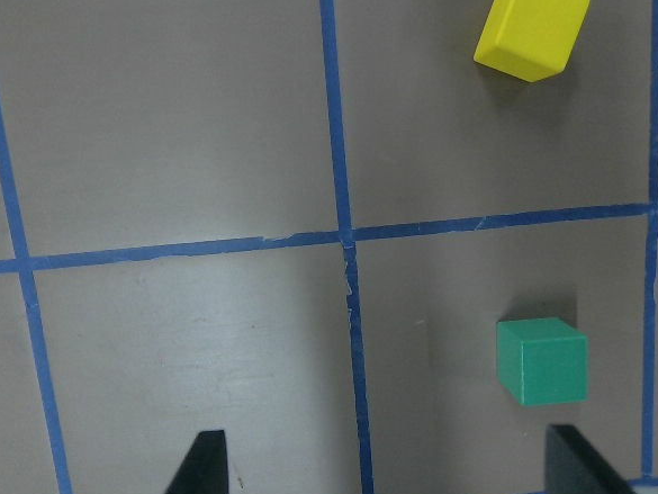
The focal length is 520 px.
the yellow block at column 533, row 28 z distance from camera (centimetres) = 33
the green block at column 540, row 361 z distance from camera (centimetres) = 36
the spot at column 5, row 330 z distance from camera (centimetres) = 39
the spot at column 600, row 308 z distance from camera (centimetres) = 41
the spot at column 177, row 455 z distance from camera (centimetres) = 42
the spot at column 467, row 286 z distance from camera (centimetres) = 40
